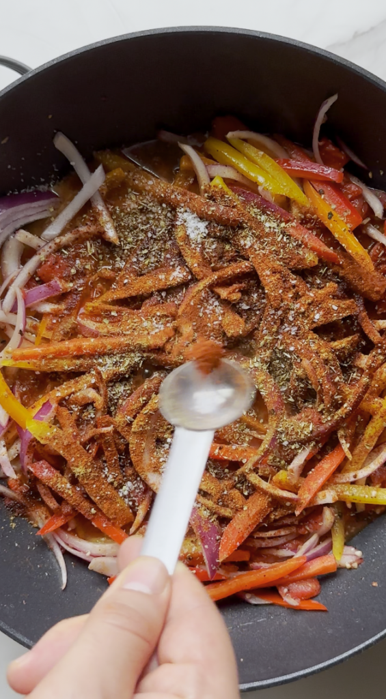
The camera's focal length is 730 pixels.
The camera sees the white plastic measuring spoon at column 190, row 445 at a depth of 10.1 inches.
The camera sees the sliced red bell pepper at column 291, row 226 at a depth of 13.6 inches.
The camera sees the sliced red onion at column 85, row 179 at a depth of 14.2 inches.
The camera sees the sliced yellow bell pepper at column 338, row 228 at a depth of 13.5 inches.
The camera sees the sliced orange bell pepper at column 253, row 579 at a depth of 13.0 inches.
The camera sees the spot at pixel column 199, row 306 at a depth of 13.5 inches.
